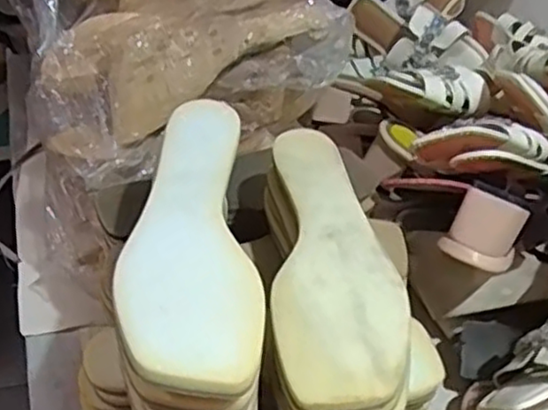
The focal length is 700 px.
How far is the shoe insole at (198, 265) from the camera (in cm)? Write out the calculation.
Endpoints: (191, 100), (191, 394)
True size ≈ 17.8 cm
Size in the image = 394 − 100 = 294 px
Depth = focal length × true size ÷ size in the image = 700 × 17.8 ÷ 294 = 42.4 cm
